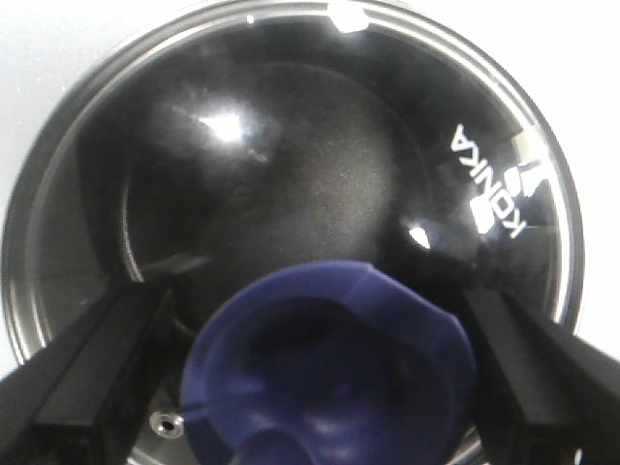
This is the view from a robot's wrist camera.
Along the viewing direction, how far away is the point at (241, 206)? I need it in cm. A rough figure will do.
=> 18 centimetres
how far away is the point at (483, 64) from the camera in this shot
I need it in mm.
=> 132 millimetres
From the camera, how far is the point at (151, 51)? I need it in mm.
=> 127 millimetres
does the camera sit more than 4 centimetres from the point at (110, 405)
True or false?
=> True
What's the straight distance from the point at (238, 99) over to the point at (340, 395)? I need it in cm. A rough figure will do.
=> 11 centimetres
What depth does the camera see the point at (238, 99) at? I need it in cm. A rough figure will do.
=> 16 centimetres
